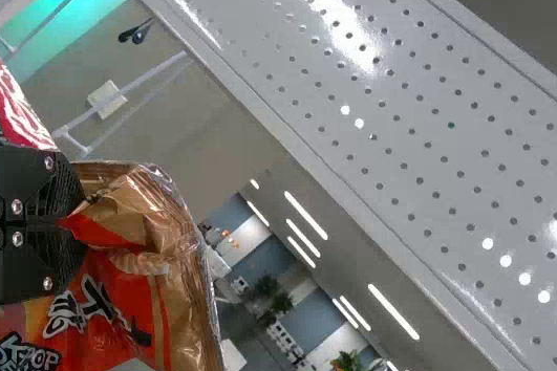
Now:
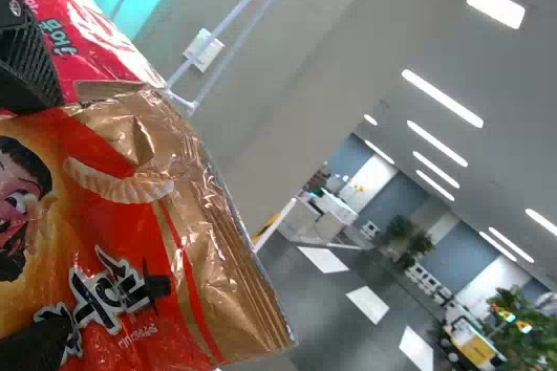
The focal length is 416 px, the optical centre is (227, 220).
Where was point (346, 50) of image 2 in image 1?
[234, 130]
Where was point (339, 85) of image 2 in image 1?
[224, 157]
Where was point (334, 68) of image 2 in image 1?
[221, 142]
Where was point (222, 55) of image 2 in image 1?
[124, 109]
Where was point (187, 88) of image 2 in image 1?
[86, 132]
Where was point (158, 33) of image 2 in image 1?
[67, 72]
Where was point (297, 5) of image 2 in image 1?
[198, 84]
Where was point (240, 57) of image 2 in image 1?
[141, 114]
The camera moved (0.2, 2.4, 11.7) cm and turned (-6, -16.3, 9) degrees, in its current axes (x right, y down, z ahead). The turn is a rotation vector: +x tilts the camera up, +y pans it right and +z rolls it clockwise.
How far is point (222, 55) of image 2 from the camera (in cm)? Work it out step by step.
In image 1: (124, 109)
Lens distortion: small
Corrected for the turn = (124, 109) rotated by (6, 16.3, -9) degrees = (223, 74)
Parallax in y = 74 - 55 = 19 px
Pixels from centre = 74 - 220 = -146 px
Depth = (focal length * move down - pixels from centre * move ahead) / parallax = (416 * 2.4 - (-146) * 11.7) / 19 = (998.4 - (-1708.2)) / 19 = 2706.6 / 19 = 142.5 cm
